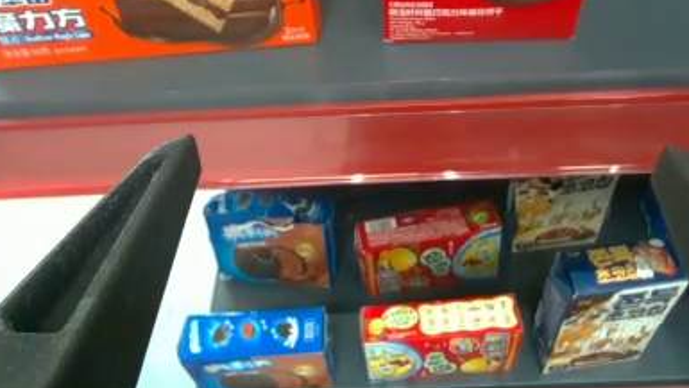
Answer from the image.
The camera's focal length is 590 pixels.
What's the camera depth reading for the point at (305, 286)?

~0.66m

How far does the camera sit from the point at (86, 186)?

~0.30m

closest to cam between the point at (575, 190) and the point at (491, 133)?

The point at (491, 133)

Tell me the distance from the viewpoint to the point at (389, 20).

~0.28m

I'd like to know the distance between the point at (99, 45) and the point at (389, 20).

~0.14m

